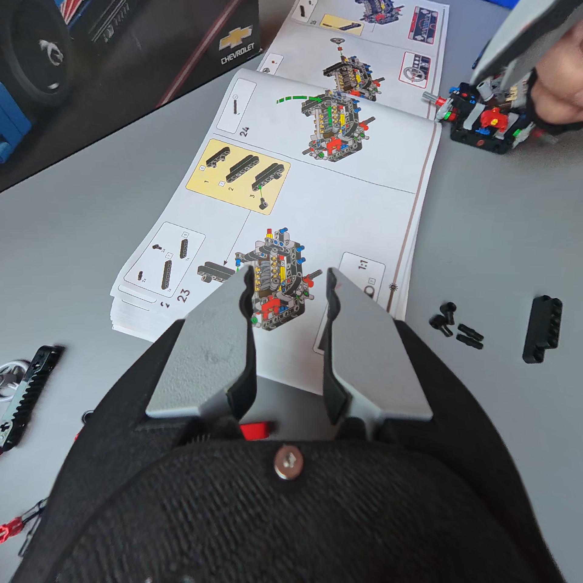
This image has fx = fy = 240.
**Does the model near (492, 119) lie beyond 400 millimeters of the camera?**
No.

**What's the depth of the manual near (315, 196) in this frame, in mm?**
203

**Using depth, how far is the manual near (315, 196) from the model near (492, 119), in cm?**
19

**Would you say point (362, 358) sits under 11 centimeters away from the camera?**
Yes.

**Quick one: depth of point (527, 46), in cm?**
11

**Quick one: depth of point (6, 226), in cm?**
18

